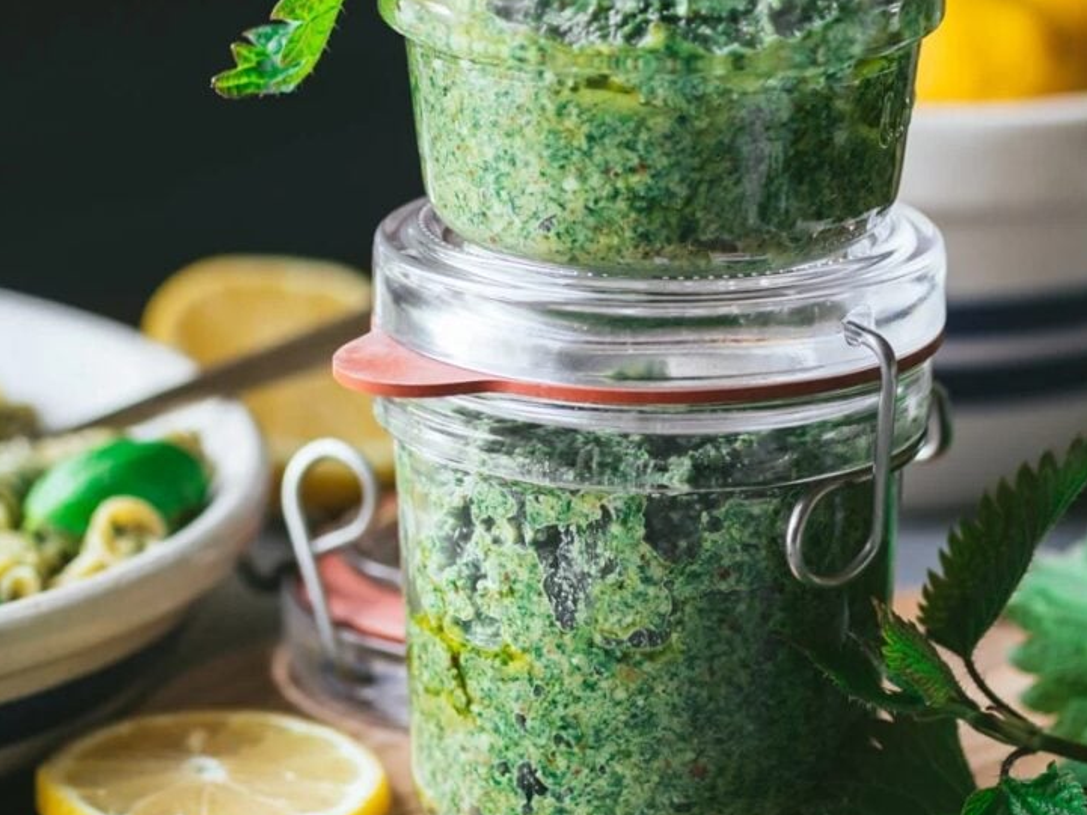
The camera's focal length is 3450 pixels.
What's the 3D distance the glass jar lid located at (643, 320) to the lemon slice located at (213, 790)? They're about 10.4 cm apart.
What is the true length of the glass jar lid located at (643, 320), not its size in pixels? around 7.7 cm
